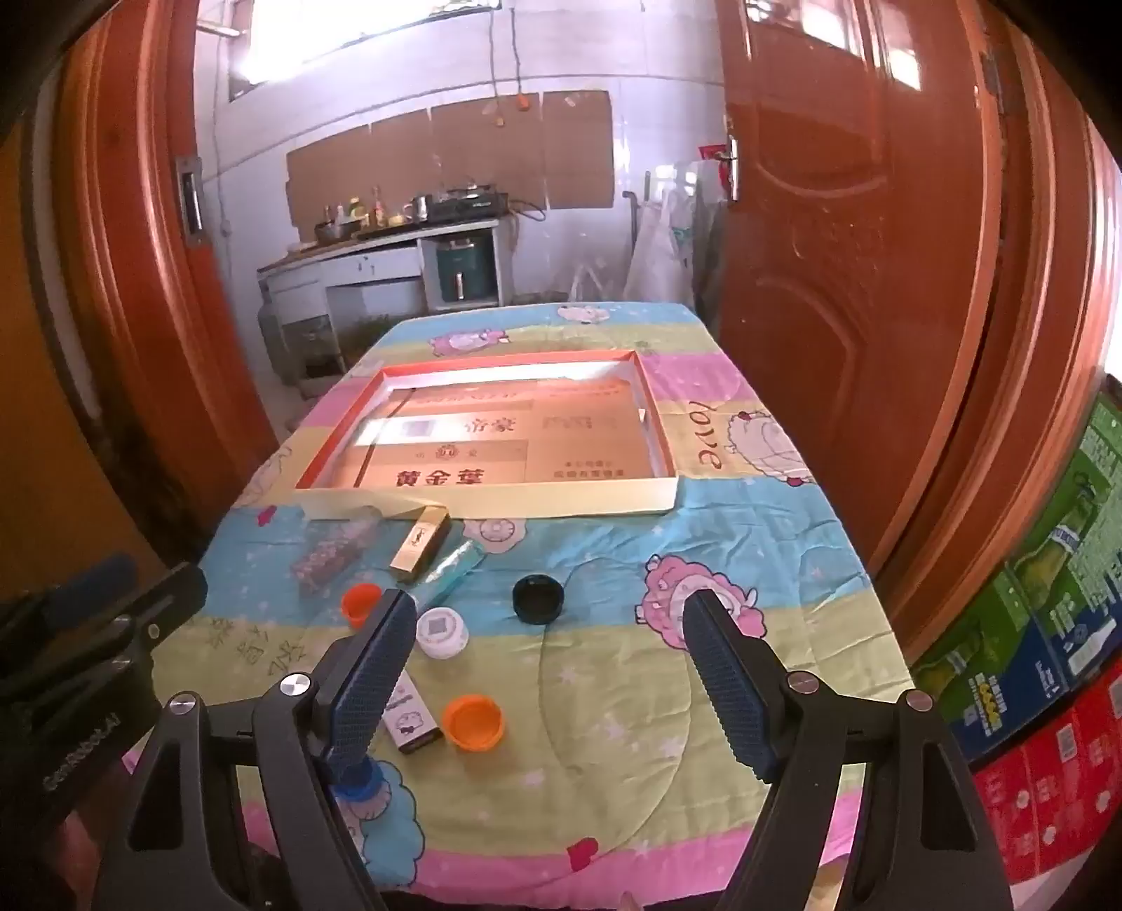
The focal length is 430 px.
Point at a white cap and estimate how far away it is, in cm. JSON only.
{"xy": [442, 631], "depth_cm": 23.0}
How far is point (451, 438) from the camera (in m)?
0.388
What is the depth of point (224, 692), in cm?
19.5
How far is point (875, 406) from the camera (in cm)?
51.2
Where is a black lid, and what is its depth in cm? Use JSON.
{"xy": [539, 596], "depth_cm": 24.7}
